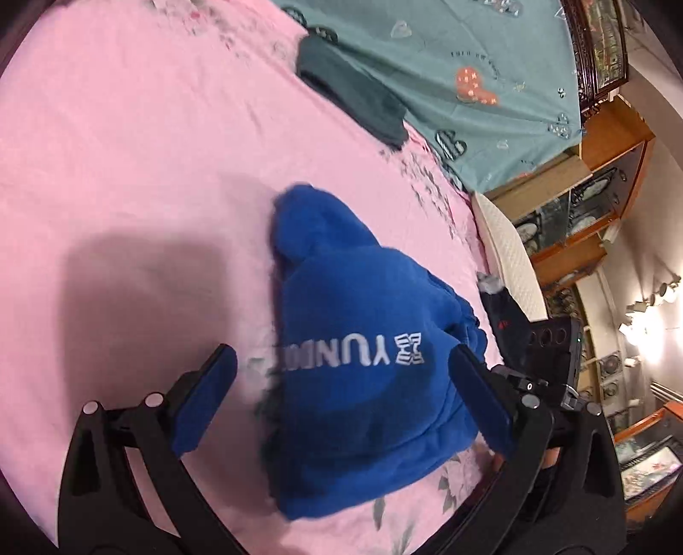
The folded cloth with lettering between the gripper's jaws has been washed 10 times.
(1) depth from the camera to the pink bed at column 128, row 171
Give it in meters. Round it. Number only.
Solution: 0.10
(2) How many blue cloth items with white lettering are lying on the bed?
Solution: There is one blue cloth item with white lettering on the bed.
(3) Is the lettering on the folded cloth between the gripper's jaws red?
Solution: No, the lettering is white.
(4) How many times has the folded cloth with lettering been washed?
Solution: It has been washed 10 times.
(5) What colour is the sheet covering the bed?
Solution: The sheet is pink.
